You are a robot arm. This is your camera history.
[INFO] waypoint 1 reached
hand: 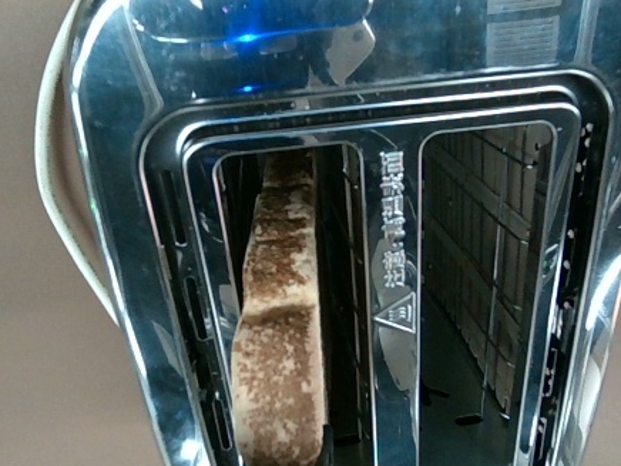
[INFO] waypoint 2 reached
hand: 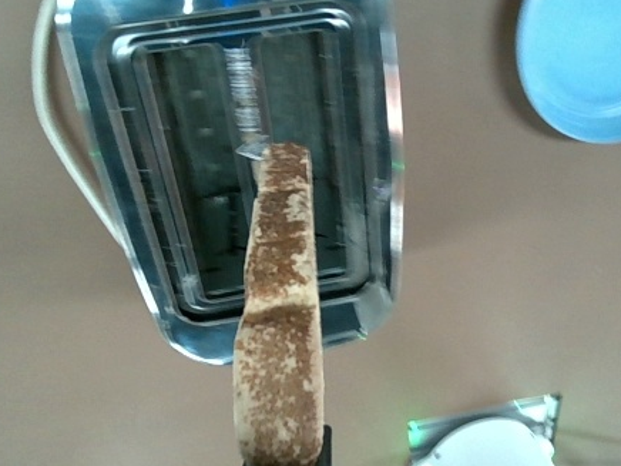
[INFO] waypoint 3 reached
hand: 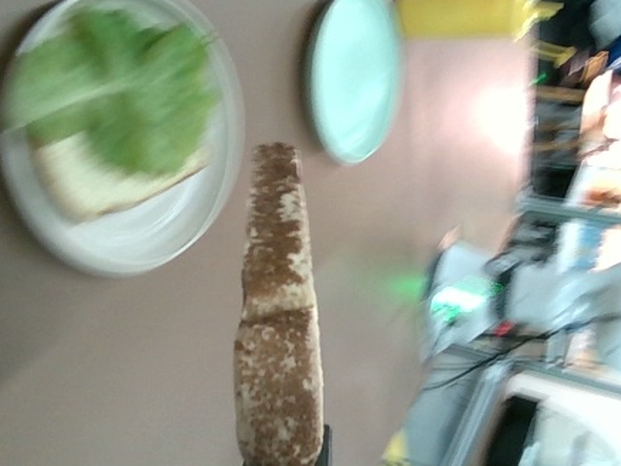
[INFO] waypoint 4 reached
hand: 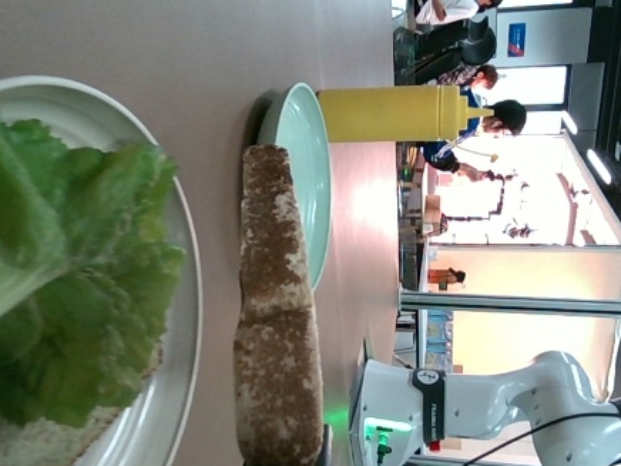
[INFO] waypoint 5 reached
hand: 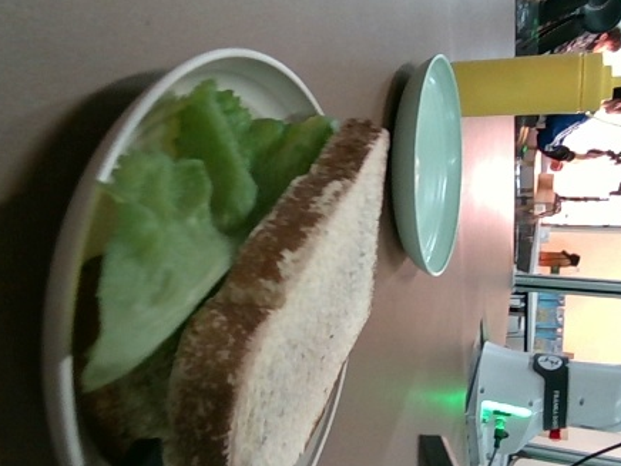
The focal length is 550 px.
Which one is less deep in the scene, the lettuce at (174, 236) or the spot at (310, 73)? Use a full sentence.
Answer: In this photo, of the lettuce at (174, 236) and the spot at (310, 73), the one closer to the camera is the lettuce at (174, 236).
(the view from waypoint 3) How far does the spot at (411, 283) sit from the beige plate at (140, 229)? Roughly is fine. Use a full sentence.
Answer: Going straight from the beige plate at (140, 229) to the spot at (411, 283) covers 65 cm.
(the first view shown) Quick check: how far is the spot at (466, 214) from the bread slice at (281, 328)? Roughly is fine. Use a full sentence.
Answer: A string stretched from the spot at (466, 214) to the bread slice at (281, 328) would measure 12 cm.
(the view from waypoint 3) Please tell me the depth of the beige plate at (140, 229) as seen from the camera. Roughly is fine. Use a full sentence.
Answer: The photo places the beige plate at (140, 229) at a depth of 44 cm.
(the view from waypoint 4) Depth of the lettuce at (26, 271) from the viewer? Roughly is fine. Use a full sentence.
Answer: The estimated depth of the lettuce at (26, 271) from the camera is 16 cm.
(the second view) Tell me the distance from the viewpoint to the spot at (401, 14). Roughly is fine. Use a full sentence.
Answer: The estimated depth of the spot at (401, 14) from the camera is 43 cm.
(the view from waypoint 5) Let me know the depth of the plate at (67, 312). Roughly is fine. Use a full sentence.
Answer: Measured from the camera, the plate at (67, 312) is 14 cm away.
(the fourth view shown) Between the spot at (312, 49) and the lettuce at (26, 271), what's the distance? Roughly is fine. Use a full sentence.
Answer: From the spot at (312, 49) to the lettuce at (26, 271) it is 55 cm.
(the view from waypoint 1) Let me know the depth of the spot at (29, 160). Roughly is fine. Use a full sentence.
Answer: In camera coordinates, the spot at (29, 160) has a depth of 31 cm.
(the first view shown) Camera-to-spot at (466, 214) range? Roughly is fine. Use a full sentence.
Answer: The spot at (466, 214) lies at roughly 21 cm from the camera.
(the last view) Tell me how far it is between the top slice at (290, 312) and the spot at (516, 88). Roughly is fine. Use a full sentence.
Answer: The Euclidean distance from the top slice at (290, 312) to the spot at (516, 88) measures 52 cm.
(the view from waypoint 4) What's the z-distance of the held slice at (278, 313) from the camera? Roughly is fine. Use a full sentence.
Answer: The held slice at (278, 313) appears at a camera distance of 13 cm.
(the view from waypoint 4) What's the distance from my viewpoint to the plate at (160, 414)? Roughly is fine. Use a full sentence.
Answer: Seen from the camera, the plate at (160, 414) lies at a depth of 29 cm.
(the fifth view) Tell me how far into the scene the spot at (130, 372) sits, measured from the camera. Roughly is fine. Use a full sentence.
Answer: The spot at (130, 372) is at a depth of 16 cm.
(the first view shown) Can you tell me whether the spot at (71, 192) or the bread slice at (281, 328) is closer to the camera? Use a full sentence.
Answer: In the comparison between the spot at (71, 192) and the bread slice at (281, 328), the closer to the camera is the bread slice at (281, 328).
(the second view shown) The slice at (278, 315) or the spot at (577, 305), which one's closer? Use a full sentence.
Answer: Of the spot at (577, 305) and the slice at (278, 315), the lower depth value goes to the slice at (278, 315).
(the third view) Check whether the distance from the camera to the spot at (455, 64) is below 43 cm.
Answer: No.
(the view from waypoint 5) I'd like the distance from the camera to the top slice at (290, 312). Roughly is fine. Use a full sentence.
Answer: The camera is separated from the top slice at (290, 312) by 15 cm.
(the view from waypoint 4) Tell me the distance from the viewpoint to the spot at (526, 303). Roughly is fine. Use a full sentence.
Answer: From the lens, the spot at (526, 303) is about 155 cm away.
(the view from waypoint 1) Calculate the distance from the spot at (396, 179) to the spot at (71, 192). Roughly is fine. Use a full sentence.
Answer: From the spot at (396, 179) to the spot at (71, 192) it is 24 cm.
